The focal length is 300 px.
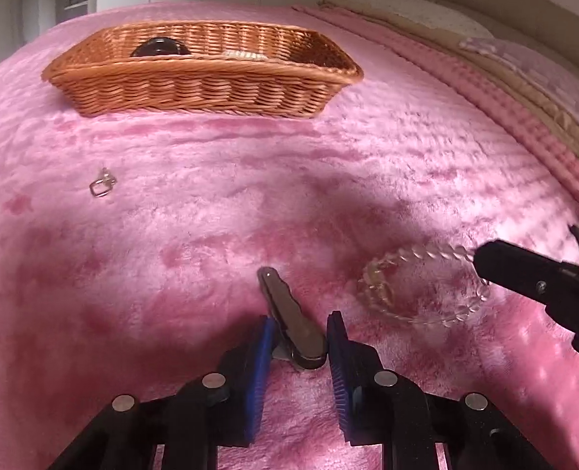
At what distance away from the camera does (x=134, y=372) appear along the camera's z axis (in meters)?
0.098

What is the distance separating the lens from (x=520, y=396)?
11.5 cm

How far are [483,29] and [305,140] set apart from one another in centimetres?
127.4

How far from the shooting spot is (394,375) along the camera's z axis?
76mm

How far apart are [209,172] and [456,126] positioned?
0.377 meters

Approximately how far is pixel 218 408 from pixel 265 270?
0.263 feet

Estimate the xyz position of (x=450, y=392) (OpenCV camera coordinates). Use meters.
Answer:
(0.078, 0.076, 0.115)

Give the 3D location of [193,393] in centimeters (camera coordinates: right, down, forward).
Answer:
(-2.7, 4.4, 7.2)

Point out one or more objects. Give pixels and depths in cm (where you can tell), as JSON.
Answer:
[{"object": "wicker basket", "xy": [204, 89], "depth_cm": 22.3}, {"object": "metal hair clip", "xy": [289, 317], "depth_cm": 12.4}, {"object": "small ring", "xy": [102, 184]}]

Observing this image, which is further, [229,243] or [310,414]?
[229,243]

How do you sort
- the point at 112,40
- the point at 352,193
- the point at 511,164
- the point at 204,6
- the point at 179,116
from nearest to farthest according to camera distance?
the point at 352,193
the point at 179,116
the point at 112,40
the point at 511,164
the point at 204,6

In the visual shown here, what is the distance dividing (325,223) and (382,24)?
1226mm

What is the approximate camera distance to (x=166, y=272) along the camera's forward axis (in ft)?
0.435

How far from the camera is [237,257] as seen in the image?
0.147 meters

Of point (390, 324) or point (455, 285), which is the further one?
point (455, 285)

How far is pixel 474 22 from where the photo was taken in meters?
0.849

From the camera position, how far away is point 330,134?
25.6 centimetres

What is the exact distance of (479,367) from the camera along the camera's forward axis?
126 mm
